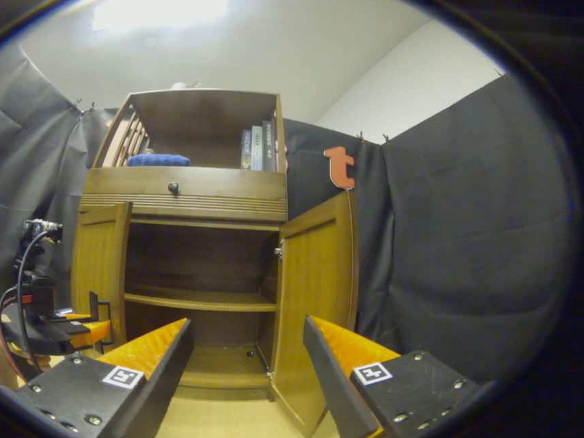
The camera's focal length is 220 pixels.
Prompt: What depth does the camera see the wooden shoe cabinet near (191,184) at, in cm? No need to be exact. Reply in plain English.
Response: The estimated depth of the wooden shoe cabinet near (191,184) from the camera is 50 cm.

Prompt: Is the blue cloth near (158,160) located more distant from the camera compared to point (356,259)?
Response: Yes.

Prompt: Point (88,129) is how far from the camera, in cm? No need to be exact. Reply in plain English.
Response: The depth of point (88,129) is 70 cm.

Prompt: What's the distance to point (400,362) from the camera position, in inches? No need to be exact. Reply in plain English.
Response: From where the picture was taken, point (400,362) is about 3 in away.

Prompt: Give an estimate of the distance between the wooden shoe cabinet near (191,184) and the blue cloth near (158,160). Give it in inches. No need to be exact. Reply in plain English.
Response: The segment joining the wooden shoe cabinet near (191,184) and the blue cloth near (158,160) has a length of 6 in.

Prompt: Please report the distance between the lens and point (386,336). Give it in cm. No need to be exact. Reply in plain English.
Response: Along the camera's viewing axis, point (386,336) is 97 cm out.

